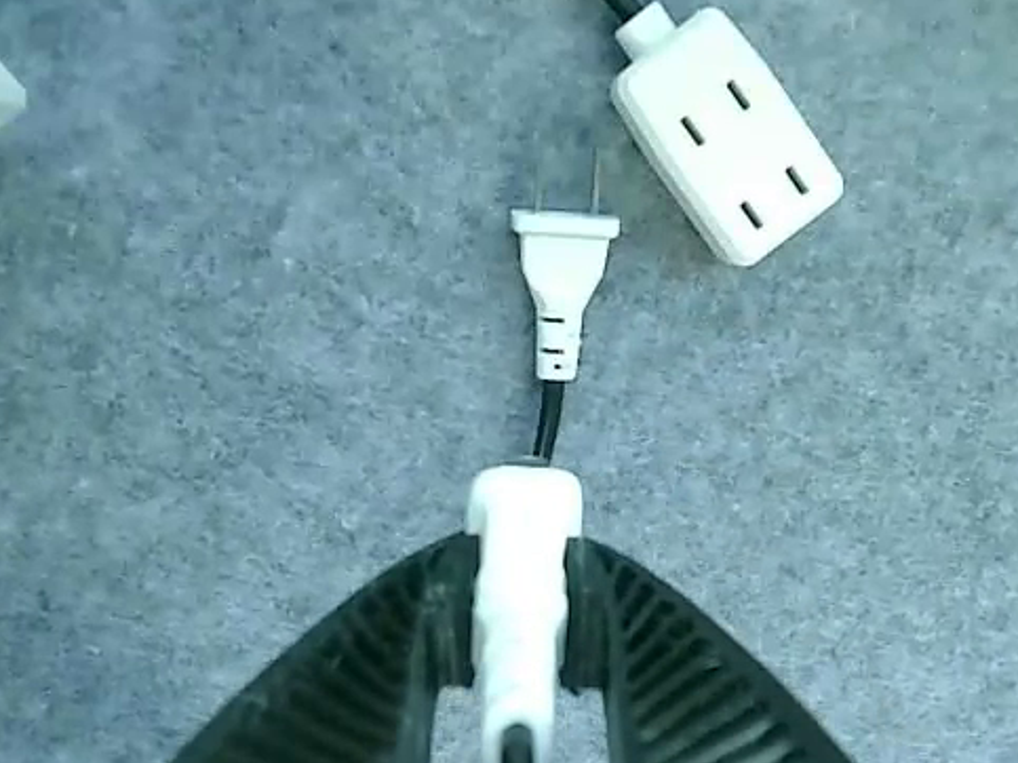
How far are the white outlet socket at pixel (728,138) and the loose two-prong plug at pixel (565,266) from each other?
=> Around 1.8 in.
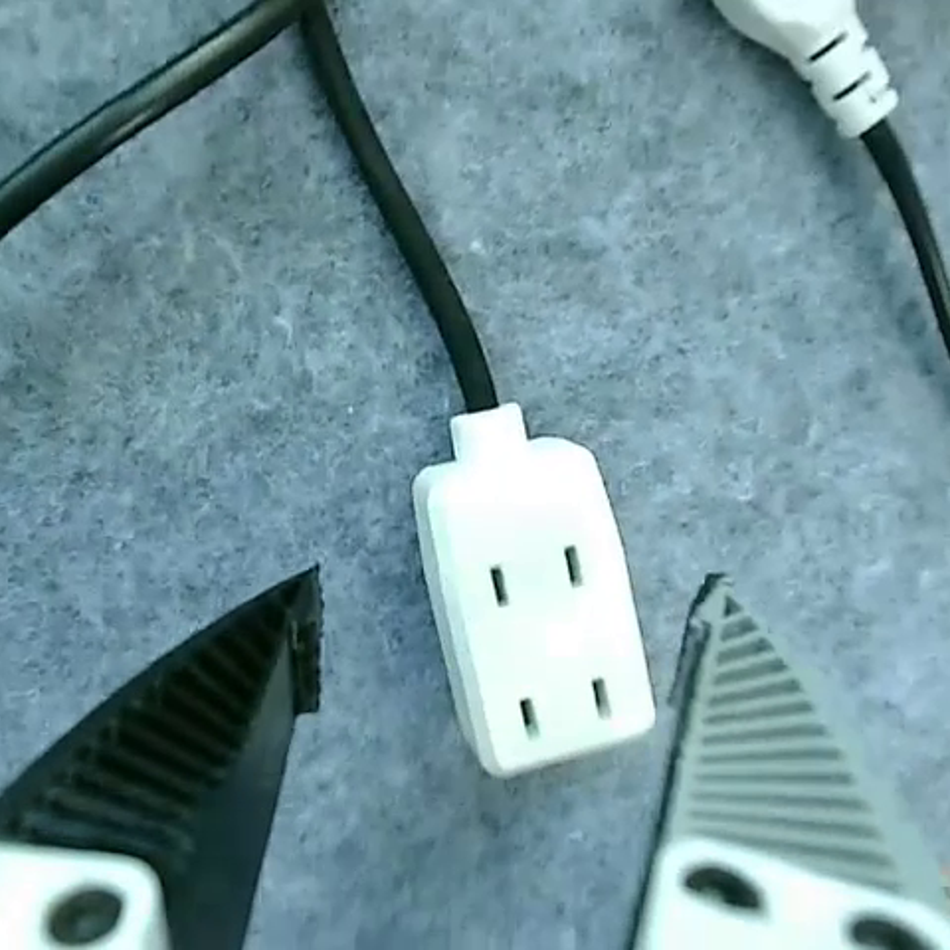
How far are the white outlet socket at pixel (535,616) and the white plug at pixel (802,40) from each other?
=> Around 4.0 in.
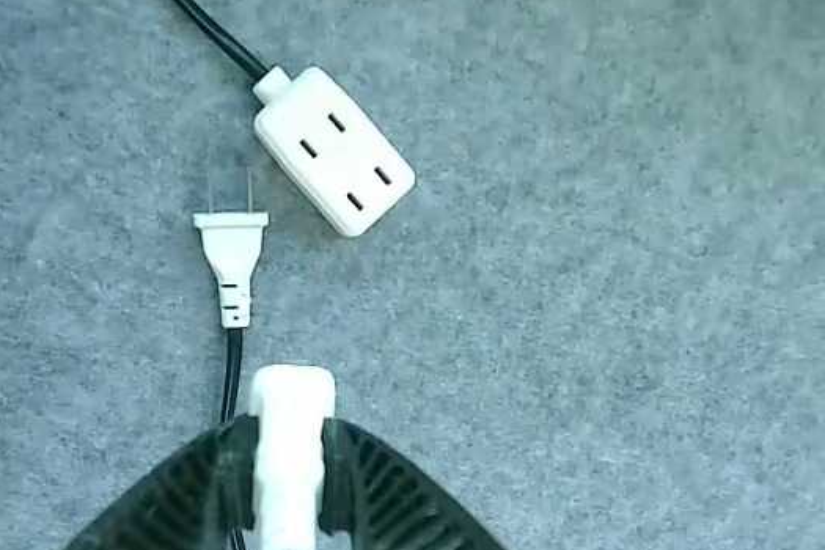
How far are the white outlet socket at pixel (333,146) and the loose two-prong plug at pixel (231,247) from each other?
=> Around 1.8 in.
